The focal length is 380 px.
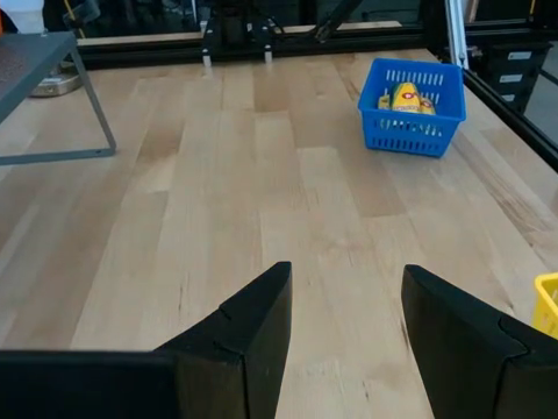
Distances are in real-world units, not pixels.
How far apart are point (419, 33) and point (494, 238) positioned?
512 mm

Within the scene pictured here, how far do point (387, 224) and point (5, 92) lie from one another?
0.32 meters

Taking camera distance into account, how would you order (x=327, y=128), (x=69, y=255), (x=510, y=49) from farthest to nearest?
(x=510, y=49) → (x=327, y=128) → (x=69, y=255)

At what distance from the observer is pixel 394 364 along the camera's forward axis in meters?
0.24

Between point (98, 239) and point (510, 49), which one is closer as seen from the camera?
point (98, 239)

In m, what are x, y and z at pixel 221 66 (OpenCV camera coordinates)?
(-0.098, -0.245, 0.658)

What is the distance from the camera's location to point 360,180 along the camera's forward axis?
392 mm

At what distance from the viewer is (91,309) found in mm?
304

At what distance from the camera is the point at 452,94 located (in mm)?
451

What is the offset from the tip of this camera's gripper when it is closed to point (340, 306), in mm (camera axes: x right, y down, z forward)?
(28, 54, 175)

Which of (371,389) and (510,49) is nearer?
(371,389)

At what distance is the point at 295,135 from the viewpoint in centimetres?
47.2

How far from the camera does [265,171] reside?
419 mm

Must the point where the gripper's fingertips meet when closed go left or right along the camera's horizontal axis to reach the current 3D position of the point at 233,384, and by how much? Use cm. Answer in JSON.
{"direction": "left", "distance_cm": 2.5}

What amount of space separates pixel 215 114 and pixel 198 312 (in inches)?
12.55

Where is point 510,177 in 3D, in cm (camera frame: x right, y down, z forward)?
(24.3, -3.4, 37.5)

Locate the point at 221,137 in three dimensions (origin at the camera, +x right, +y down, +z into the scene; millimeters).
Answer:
(-71, -90, 481)

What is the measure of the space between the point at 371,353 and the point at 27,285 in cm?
28.5

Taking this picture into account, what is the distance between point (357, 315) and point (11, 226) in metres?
0.35

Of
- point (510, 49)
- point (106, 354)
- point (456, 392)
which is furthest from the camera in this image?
point (510, 49)

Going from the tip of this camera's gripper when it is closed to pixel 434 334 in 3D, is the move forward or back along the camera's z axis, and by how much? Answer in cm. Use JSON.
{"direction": "back", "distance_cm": 2.8}

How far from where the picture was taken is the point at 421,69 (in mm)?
479

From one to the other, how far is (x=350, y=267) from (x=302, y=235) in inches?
2.16

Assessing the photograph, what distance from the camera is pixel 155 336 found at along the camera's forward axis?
280 mm

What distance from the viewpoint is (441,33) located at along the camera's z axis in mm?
651

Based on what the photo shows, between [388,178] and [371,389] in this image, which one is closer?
[371,389]

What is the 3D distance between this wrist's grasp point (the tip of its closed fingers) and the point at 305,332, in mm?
176
